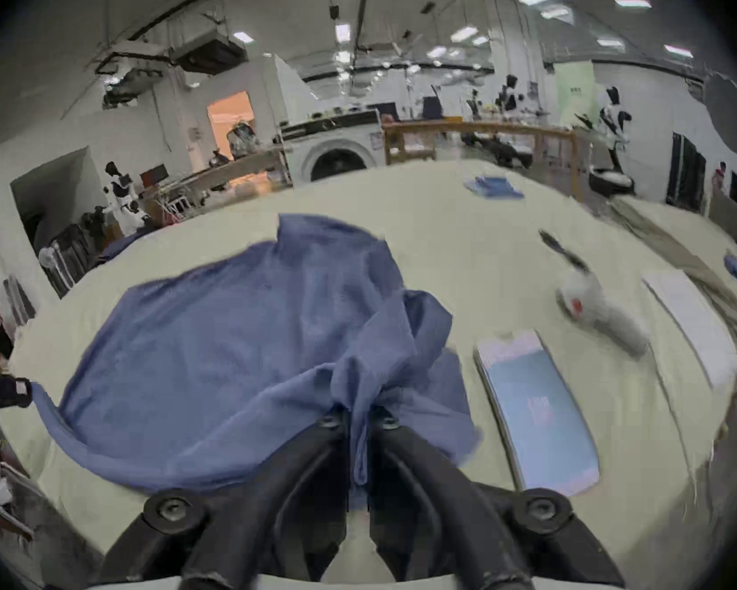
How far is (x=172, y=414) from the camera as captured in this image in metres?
0.203

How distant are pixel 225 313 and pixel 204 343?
2.34 inches

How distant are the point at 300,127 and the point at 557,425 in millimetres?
1618

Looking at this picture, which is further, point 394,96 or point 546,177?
point 394,96

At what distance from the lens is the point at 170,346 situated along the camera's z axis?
288 mm

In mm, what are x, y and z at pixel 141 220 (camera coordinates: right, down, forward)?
(-3388, -1138, 2640)

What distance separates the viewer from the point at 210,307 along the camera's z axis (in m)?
0.349

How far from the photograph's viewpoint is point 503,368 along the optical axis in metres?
0.204

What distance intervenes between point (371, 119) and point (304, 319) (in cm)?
142.5

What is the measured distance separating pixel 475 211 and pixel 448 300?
30.7 cm

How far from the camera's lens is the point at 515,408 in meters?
0.173

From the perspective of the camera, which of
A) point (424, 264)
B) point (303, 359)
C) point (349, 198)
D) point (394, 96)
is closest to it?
point (303, 359)

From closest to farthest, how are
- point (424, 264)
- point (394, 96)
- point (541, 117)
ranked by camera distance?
point (424, 264) → point (541, 117) → point (394, 96)

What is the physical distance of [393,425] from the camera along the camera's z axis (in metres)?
0.085

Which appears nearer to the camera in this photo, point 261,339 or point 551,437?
point 551,437

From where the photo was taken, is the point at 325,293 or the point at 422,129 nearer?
the point at 325,293

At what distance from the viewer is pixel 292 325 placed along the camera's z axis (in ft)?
0.937

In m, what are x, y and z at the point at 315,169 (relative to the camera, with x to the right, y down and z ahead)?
(-0.324, -0.780, 1.415)

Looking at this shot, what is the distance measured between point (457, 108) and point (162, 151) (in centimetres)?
793.5

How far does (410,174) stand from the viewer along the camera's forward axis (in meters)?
0.821

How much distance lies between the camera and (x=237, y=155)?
144.9 centimetres

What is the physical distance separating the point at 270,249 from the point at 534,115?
4.644 meters

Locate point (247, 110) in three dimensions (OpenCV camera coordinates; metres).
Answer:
(-2.873, -4.510, 4.591)
